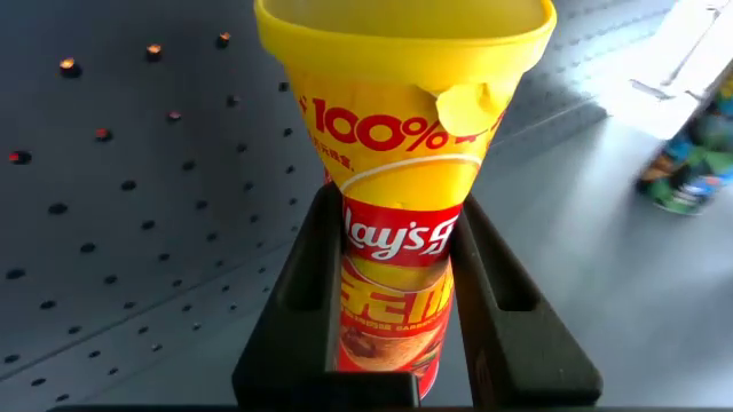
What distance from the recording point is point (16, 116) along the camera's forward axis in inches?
5.59

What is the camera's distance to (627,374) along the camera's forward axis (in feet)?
0.825

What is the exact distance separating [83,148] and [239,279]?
0.427 feet

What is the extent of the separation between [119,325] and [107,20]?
0.557 feet

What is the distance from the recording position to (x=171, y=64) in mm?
164

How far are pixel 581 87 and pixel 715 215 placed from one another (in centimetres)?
19.1

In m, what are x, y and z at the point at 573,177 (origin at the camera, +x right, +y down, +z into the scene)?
(0.229, -0.041, 0.415)

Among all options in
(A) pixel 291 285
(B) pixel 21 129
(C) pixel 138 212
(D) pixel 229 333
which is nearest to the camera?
(A) pixel 291 285

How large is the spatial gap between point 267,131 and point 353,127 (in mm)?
146

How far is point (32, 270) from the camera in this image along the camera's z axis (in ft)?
0.578

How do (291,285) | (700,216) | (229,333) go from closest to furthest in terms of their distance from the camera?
1. (291,285)
2. (229,333)
3. (700,216)

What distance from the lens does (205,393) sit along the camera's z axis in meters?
0.228

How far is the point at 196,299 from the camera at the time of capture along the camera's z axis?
246 millimetres

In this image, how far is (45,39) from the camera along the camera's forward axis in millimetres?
135

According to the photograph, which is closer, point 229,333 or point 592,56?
point 229,333

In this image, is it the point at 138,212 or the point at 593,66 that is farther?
the point at 593,66

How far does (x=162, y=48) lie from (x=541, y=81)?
0.334m

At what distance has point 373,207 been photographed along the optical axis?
9.4 cm

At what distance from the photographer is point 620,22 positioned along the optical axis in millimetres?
380

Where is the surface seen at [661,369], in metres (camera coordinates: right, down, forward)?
(0.202, 0.107, 0.256)

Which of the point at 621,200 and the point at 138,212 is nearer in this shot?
the point at 138,212

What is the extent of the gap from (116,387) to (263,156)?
0.172m

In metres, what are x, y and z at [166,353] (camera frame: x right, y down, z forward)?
(-0.135, 0.093, 0.245)
